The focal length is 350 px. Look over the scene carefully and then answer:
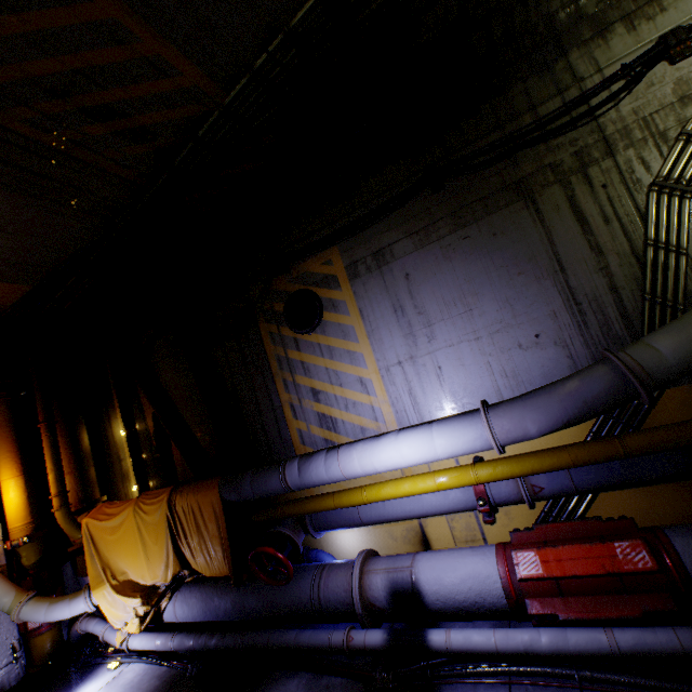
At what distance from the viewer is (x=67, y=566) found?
7.74m

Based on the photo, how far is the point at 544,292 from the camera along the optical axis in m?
4.73

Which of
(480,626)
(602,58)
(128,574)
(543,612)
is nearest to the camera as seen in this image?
(543,612)

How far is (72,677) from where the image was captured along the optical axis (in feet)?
19.2

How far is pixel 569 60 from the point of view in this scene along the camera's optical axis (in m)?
4.59

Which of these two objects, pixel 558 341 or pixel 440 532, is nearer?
pixel 558 341

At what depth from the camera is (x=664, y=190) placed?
412 cm

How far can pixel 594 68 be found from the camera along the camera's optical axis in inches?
176

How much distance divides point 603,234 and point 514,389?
7.55 feet

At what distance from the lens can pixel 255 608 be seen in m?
5.26

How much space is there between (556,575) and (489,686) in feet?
4.02

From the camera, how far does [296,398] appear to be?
6441 millimetres

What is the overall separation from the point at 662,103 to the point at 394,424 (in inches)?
213

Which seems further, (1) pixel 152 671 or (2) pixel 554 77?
(1) pixel 152 671

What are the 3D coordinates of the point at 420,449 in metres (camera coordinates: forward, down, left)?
(4.23, 1.26, -0.91)

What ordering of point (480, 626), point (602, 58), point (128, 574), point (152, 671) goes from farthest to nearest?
point (128, 574) → point (152, 671) → point (602, 58) → point (480, 626)

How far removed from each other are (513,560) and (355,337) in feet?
12.1

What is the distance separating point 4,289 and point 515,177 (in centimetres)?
949

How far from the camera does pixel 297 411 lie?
643 cm

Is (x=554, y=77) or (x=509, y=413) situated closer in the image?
(x=509, y=413)

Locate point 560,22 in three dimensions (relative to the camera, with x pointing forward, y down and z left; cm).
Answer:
(460, -431, -285)

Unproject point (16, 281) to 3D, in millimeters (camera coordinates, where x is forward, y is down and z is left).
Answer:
(6785, -1262, 6457)

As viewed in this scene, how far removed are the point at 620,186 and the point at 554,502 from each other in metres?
4.16
